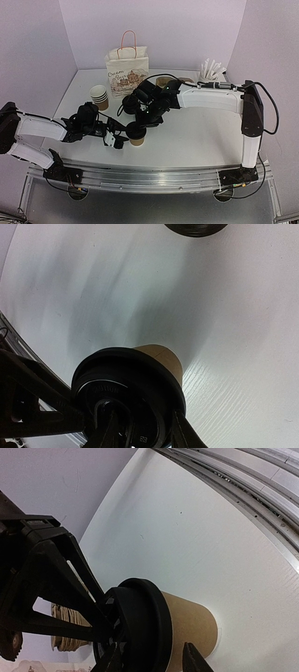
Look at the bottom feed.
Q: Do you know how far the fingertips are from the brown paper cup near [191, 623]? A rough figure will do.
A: 0.04 m.
